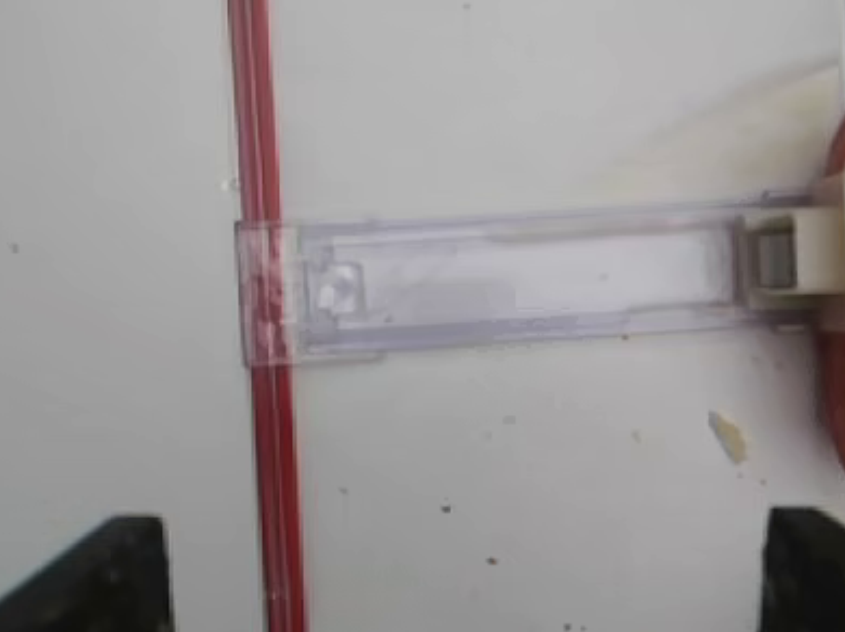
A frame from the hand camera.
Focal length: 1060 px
> Can you confirm the jaws are lined up with the red strip to within 3 cm?
no
> If the end effector travels 30 cm straight along where it's pointed, does it stop short of the red strip?
no
